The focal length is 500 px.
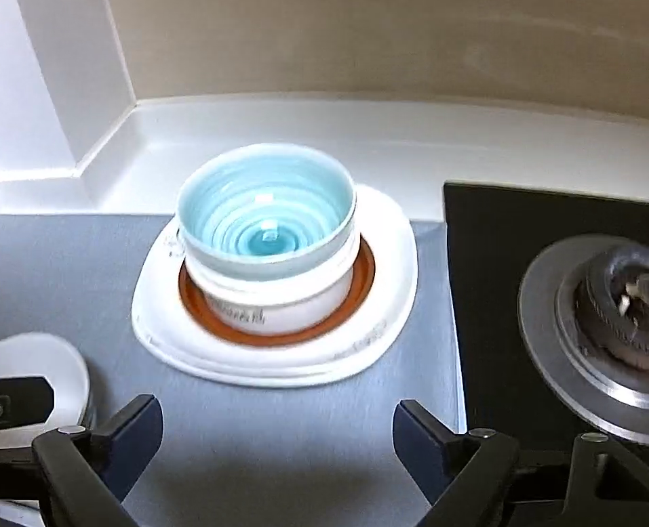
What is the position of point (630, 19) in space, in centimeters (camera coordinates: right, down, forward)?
(33.1, -26.1, 43.0)

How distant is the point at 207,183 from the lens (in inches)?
14.04

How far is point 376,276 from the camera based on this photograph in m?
0.370

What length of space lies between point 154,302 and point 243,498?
6.41 inches

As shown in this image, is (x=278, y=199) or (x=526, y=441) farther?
(x=278, y=199)

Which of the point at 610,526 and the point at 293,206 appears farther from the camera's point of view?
the point at 293,206

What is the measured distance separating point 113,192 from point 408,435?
1.681 ft

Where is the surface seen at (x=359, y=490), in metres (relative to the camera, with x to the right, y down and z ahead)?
(0.023, 0.131, 0.279)

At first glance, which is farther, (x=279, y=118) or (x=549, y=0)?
(x=279, y=118)

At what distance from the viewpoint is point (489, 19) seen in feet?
1.538

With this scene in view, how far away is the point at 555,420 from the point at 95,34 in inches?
22.59

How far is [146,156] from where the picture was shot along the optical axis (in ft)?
1.967

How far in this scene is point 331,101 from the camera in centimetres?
55.0

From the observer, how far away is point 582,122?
20.13 inches

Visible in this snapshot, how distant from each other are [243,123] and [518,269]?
0.352 m

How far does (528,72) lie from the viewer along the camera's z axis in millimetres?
499

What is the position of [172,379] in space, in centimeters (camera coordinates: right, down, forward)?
(-10.6, 8.1, 34.3)

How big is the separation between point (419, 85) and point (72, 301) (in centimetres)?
41.4

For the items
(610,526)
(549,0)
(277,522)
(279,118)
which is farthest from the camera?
(279,118)

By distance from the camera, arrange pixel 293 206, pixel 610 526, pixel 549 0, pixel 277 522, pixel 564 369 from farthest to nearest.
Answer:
pixel 549 0 → pixel 293 206 → pixel 564 369 → pixel 277 522 → pixel 610 526

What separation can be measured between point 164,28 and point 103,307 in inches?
12.95

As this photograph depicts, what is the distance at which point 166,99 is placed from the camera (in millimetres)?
584

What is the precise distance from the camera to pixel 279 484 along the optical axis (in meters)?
0.284
